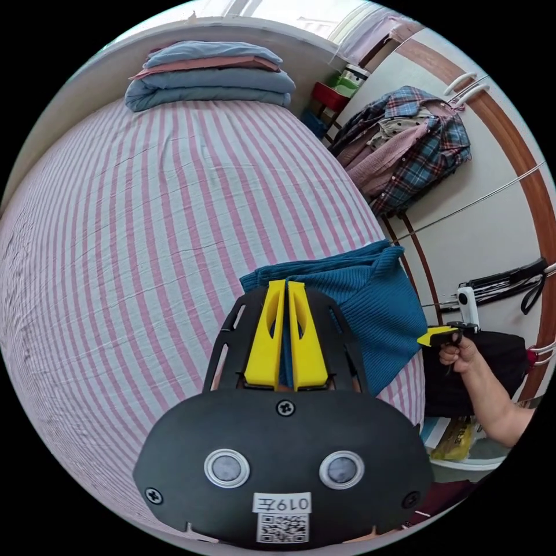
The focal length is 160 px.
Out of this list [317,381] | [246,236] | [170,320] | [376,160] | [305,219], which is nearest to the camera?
[317,381]

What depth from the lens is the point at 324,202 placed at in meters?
0.35

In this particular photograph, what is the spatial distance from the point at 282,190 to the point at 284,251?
0.475 feet

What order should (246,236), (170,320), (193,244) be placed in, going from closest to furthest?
(170,320) → (193,244) → (246,236)

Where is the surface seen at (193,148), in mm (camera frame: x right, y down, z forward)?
(-203, -310, 271)

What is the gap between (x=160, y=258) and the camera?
22.4cm

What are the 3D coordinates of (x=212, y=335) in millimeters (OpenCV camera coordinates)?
(-106, 85, 233)

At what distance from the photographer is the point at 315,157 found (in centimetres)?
38.8

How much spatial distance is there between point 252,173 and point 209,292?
0.27m

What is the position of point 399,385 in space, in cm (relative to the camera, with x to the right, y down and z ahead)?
(33.9, 29.7, 33.1)

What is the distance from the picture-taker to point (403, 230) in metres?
0.92

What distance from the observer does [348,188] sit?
1.311 ft

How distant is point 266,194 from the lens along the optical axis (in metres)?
0.31

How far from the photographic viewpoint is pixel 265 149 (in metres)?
0.34

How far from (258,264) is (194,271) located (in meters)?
0.11

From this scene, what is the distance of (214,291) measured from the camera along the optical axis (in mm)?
247

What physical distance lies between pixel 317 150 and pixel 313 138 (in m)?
0.08

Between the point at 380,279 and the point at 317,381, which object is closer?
the point at 317,381

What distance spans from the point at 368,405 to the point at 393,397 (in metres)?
0.48

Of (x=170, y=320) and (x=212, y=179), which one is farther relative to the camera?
(x=212, y=179)

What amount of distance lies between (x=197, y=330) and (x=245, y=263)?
0.14 meters

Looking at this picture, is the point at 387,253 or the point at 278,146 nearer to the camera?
the point at 387,253

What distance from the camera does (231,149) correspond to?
304mm
